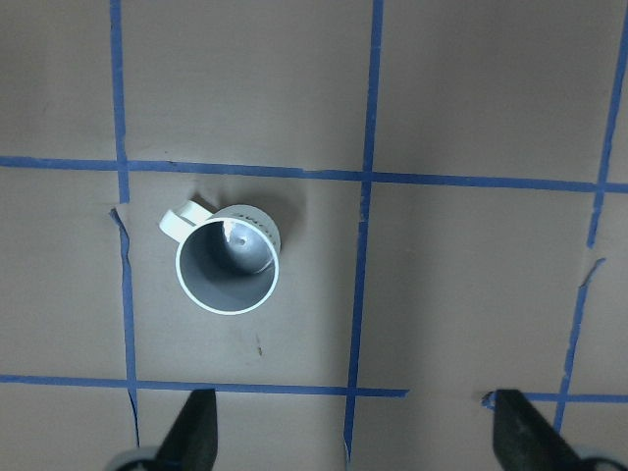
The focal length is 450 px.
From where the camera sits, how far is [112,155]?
17.10 inches

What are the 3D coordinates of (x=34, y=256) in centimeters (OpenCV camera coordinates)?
(-28.2, 1.9, 45.4)

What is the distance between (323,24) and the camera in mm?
415

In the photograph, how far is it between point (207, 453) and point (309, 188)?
33.5 centimetres

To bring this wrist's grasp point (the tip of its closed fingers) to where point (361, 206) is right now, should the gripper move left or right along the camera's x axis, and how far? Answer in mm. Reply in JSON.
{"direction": "right", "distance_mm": 32}

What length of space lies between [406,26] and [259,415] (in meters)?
0.43

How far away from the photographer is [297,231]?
45.8 cm

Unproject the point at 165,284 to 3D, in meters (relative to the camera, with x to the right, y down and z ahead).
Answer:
(-0.155, 0.048, 0.466)

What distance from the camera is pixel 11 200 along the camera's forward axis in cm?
44.1

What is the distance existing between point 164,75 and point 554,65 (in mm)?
366

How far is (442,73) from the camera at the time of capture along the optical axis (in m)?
0.43

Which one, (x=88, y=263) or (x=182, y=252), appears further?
(x=88, y=263)

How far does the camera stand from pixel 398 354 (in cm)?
49.3

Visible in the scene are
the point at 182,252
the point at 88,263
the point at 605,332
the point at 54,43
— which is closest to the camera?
the point at 182,252

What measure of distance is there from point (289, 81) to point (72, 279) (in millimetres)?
293

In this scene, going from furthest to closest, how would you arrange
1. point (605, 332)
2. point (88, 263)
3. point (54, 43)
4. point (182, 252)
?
1. point (605, 332)
2. point (88, 263)
3. point (54, 43)
4. point (182, 252)

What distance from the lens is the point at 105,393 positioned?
49.2 cm

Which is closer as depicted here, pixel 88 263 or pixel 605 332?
pixel 88 263

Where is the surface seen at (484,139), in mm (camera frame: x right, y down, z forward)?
(163, -95, 443)

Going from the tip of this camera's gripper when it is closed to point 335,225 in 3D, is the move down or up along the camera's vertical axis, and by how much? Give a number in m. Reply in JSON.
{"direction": "up", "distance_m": 0.070}

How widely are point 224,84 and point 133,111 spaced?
8.8cm

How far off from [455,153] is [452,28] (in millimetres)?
114

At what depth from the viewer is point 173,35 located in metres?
0.41

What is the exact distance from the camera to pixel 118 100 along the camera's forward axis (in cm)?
42.3

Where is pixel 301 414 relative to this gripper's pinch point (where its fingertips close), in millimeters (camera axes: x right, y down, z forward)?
(-29, 140, 346)

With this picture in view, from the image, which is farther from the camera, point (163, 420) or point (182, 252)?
point (163, 420)

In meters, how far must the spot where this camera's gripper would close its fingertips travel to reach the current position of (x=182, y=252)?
0.25
